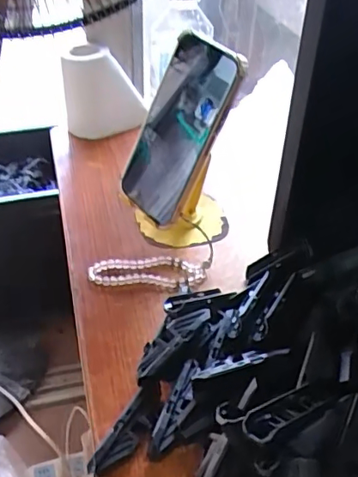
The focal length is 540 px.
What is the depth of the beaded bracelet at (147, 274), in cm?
49.0
